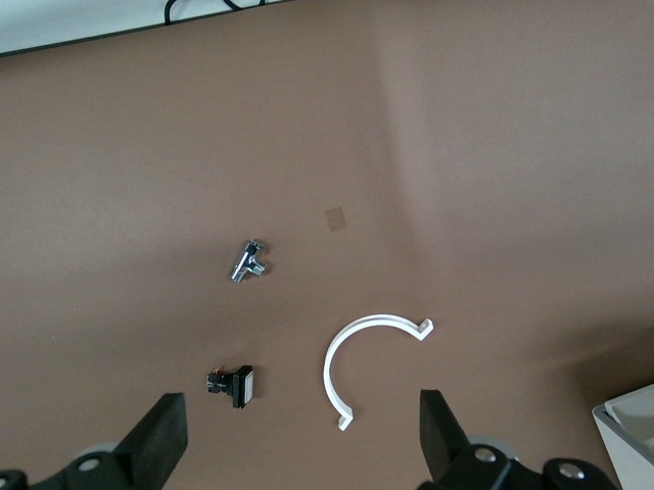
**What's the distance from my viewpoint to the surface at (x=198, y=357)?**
Around 57.0 centimetres.

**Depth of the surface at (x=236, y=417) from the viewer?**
Approximately 58.2 centimetres.

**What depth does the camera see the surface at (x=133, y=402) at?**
Somewhere near 58.3 centimetres.

